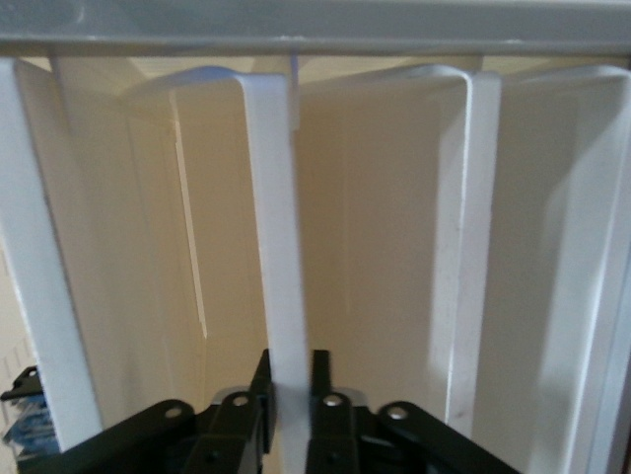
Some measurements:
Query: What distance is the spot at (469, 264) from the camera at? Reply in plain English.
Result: The depth is 5.3 inches.
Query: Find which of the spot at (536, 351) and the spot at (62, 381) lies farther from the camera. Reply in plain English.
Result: That's the spot at (536, 351).
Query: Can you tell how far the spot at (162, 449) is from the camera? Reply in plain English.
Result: The spot at (162, 449) sits about 4.1 inches away.
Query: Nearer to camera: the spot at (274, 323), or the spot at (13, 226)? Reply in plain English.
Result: The spot at (13, 226).
